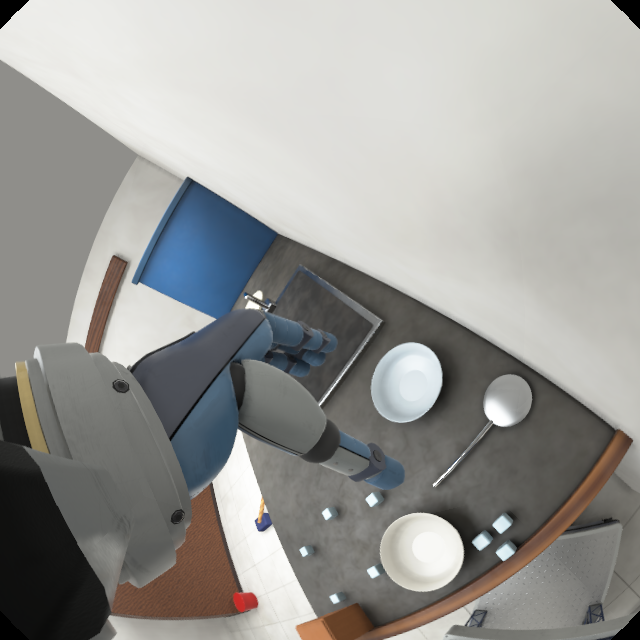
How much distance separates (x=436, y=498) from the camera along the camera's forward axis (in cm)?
40.3

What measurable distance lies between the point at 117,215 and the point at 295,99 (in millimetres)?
2670

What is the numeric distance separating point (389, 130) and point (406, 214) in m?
0.113

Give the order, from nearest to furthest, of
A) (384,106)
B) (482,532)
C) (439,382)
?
(384,106) < (482,532) < (439,382)

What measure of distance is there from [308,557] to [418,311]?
765mm

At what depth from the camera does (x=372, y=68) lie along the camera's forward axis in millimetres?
78

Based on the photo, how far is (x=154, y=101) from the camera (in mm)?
230

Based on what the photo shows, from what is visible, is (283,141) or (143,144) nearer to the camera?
(283,141)

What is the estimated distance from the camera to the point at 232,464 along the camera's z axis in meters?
2.553

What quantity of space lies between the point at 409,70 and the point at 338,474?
743 millimetres

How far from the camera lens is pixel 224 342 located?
0.274 ft

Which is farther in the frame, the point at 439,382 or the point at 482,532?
the point at 439,382

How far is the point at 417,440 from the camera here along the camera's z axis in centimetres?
49.9

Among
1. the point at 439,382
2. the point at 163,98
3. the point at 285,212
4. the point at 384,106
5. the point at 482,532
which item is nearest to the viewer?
the point at 384,106

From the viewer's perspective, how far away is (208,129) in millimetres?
281

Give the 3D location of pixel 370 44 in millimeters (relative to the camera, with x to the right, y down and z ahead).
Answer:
(21, -115, 63)

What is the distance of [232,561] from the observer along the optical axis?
1824 mm

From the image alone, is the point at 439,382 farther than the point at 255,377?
Yes

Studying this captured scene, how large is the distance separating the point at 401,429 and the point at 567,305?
1.572 feet

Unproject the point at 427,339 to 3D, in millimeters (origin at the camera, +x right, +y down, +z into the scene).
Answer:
(258, 47, 588)

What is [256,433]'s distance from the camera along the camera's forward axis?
77mm

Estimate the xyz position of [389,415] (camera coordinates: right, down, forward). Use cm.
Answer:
(15.4, 21.2, 53.8)

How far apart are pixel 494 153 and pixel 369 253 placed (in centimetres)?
43.9
